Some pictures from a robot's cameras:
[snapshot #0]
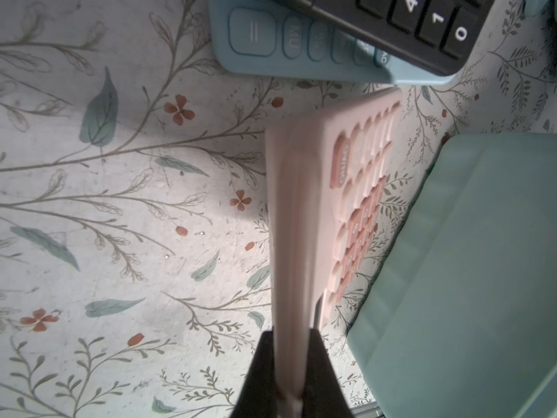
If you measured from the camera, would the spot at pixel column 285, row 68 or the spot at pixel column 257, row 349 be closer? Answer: The spot at pixel column 257, row 349, I think.
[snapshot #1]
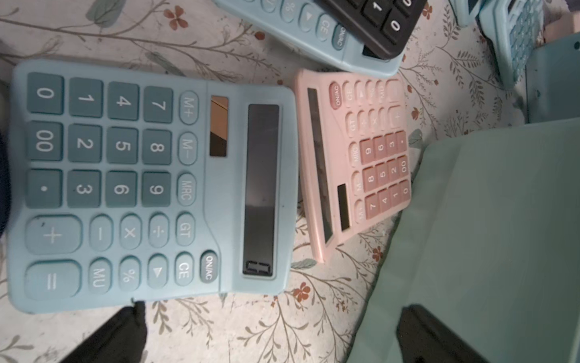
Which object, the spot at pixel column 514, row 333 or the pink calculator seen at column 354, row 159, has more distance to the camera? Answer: The pink calculator seen at column 354, row 159 is more distant.
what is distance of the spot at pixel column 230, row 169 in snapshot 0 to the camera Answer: That's 6.0 inches.
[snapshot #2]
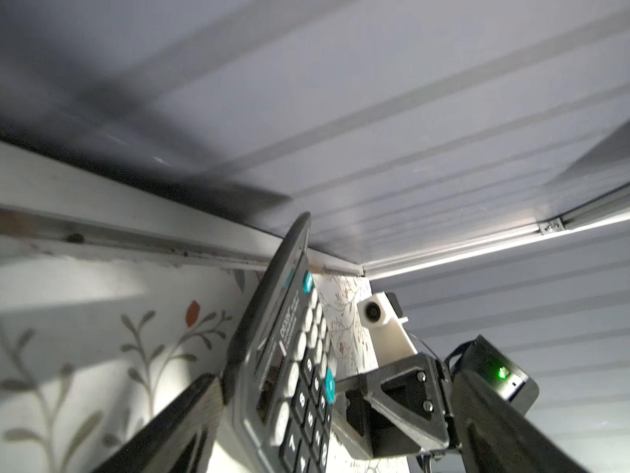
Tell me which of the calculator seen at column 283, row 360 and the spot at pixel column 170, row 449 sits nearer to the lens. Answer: The closer one is the spot at pixel column 170, row 449.
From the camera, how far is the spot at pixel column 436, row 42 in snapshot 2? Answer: 3.4 inches from the camera.
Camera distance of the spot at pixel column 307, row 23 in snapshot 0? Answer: Close to 4.7 inches.
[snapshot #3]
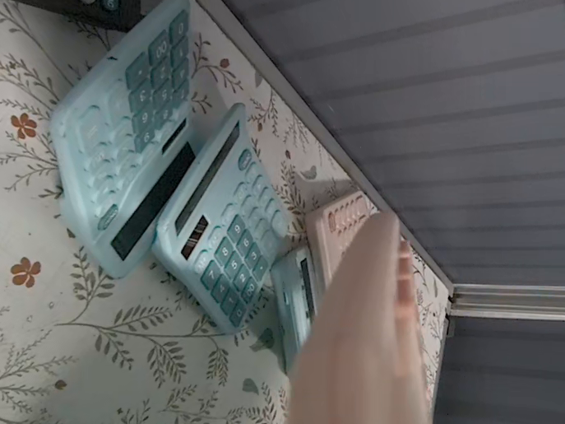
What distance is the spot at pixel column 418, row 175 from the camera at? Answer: Depth: 26.0 inches.
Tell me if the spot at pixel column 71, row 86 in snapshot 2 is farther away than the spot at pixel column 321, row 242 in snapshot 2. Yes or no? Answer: no
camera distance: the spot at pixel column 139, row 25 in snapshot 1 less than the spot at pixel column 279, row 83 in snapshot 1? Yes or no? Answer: yes
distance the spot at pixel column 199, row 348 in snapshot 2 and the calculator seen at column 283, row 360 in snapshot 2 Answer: Roughly 1.5 inches in a straight line.
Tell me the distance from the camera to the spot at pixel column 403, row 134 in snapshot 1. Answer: Maybe 9.8 inches.
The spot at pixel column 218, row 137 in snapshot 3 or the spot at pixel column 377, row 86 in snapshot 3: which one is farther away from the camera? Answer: I think the spot at pixel column 377, row 86 in snapshot 3.
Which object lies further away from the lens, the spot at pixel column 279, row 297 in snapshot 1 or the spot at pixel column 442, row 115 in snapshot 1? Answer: Looks like the spot at pixel column 442, row 115 in snapshot 1.
